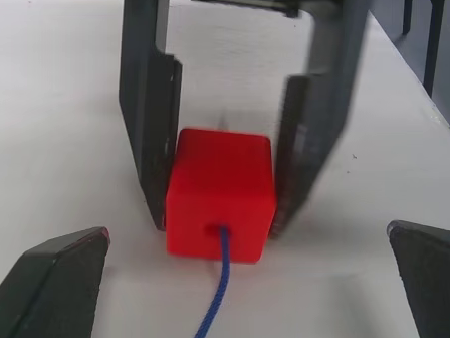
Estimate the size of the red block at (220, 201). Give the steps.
Real size ≈ 3.7 cm
Endpoints: (215, 258), (228, 132)
Size in the image = √((228 - 215)² + (258 - 132)²) = 127 px
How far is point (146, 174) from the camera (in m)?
0.105
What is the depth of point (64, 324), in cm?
7.3
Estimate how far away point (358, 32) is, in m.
0.095
